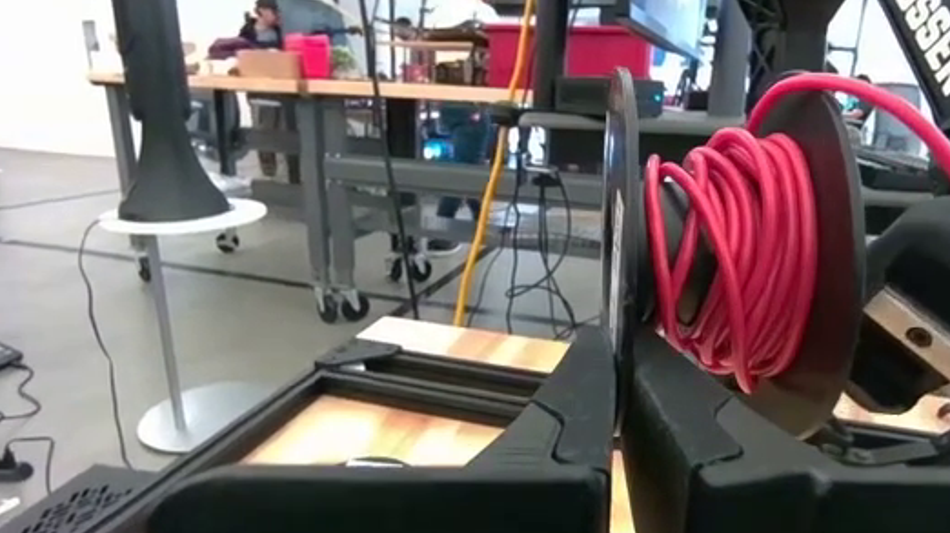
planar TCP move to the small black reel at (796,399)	Right: 37 mm; down: 10 mm.
